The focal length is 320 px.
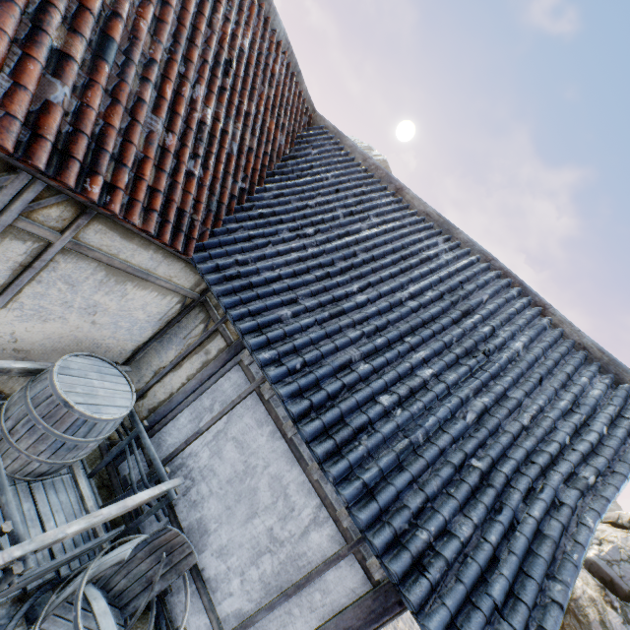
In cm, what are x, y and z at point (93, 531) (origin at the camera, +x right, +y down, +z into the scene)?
(-251, 244, 356)

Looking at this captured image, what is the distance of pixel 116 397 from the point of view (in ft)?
12.1

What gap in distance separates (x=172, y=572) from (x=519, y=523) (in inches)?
135

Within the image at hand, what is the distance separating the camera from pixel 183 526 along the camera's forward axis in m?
3.81

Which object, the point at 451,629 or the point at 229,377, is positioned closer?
the point at 451,629

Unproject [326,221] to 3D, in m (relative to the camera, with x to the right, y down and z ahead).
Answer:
(0.17, -1.37, 4.64)

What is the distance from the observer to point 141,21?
280 centimetres

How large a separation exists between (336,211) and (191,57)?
2.51 meters

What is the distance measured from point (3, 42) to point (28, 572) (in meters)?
4.24

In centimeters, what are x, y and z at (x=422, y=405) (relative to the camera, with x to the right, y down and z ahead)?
(106, 89, 310)

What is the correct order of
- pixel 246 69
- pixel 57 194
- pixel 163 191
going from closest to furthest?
pixel 57 194 < pixel 163 191 < pixel 246 69

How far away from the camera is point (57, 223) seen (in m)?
2.64

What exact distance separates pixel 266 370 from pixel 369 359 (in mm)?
1103

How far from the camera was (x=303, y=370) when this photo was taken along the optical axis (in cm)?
307

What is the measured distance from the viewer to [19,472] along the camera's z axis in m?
3.27

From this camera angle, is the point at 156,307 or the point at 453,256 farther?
the point at 453,256

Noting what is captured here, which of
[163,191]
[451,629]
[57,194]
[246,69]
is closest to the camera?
[451,629]

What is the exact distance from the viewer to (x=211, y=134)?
378 cm

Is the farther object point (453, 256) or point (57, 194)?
point (453, 256)

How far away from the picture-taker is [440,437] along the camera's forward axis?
116 inches

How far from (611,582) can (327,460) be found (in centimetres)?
1247

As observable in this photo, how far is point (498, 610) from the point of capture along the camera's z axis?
224cm

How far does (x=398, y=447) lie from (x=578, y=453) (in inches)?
77.0
